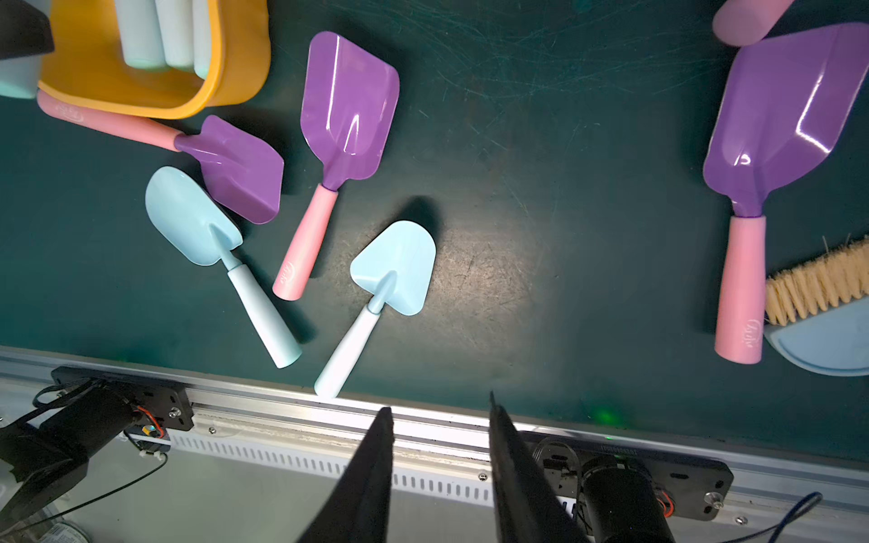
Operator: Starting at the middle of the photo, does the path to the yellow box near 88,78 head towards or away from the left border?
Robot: towards
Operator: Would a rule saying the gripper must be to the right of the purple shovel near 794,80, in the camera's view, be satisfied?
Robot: no
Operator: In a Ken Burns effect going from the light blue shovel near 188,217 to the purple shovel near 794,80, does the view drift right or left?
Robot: right
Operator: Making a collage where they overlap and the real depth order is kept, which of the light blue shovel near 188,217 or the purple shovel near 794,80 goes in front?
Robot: the purple shovel
